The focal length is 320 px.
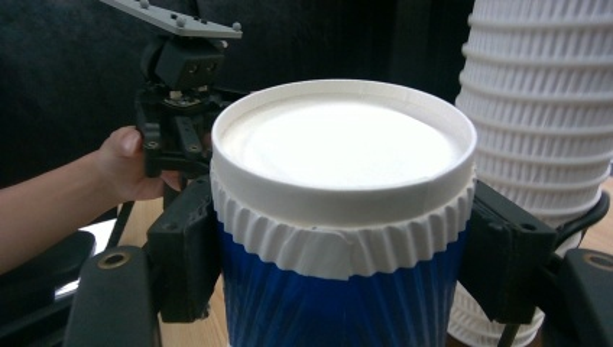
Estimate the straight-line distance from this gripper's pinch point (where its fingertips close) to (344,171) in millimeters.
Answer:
49

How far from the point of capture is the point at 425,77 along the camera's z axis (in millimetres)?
1514

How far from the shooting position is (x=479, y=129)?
6.53 inches

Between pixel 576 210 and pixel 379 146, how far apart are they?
0.15 m

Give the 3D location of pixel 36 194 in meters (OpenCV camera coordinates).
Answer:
(-0.257, 0.020, 0.298)

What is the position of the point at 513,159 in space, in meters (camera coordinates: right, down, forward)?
(0.103, -0.007, 0.155)

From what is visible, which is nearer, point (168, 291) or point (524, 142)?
point (168, 291)

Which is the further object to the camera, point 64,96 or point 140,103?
point 64,96

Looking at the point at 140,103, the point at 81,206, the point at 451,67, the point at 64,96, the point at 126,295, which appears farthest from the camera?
the point at 451,67

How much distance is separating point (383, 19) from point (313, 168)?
1.46 meters

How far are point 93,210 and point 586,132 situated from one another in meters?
0.38

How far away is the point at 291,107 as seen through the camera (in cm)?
8.9

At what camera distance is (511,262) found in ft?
0.23

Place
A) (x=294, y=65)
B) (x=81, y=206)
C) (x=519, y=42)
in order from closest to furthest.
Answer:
(x=519, y=42), (x=81, y=206), (x=294, y=65)

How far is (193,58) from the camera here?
0.720 ft

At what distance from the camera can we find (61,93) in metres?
0.96

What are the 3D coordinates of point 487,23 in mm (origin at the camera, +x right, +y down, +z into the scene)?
(87, -71, 149)

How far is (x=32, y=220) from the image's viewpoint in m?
0.30

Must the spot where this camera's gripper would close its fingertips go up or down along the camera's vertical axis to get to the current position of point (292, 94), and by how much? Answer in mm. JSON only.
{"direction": "up", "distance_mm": 30}

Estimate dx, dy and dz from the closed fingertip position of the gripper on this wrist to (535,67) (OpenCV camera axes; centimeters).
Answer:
(9.3, -5.4, 2.6)

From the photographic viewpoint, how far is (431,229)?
0.06m

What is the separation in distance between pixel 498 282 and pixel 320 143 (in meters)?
0.05

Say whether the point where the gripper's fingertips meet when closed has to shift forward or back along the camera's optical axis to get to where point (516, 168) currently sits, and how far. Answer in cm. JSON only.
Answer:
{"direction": "forward", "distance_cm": 4.4}

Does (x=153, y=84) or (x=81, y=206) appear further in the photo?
(x=81, y=206)

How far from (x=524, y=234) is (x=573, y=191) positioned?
0.405 ft

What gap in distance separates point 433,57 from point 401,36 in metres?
0.18

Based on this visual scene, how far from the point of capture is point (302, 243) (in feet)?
0.19
